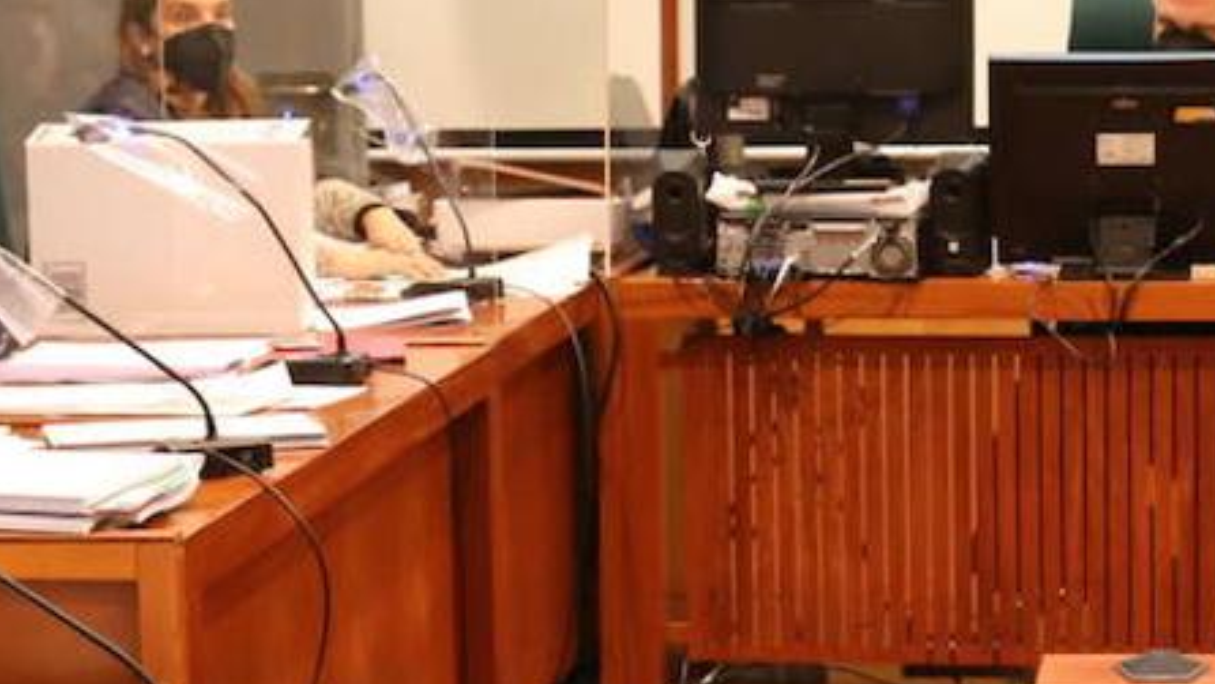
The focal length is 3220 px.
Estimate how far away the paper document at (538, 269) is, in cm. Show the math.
Endpoints: (482, 274), (594, 239)
True span: about 17.4 cm
Span in pixels = sqrt((594 - 482)^2 + (274 - 239)^2) = 117 px
Depth = focal length * true span / span in pixels = 3220 * 17.4 / 117 = 478.9 cm
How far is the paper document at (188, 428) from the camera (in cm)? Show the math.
Endpoints: (41, 427), (326, 421)
True span: about 28.6 cm
Span in pixels = sqrt((326 - 41)^2 + (427 - 421)^2) = 285 px
Depth = focal length * true span / span in pixels = 3220 * 28.6 / 285 = 323.1 cm
